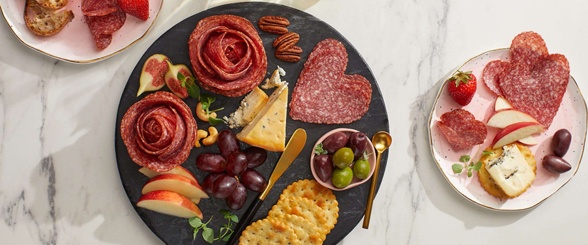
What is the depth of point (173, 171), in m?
0.823
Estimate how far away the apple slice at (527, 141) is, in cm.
87.4
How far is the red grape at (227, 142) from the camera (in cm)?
81.9
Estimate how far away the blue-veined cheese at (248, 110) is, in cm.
83.4
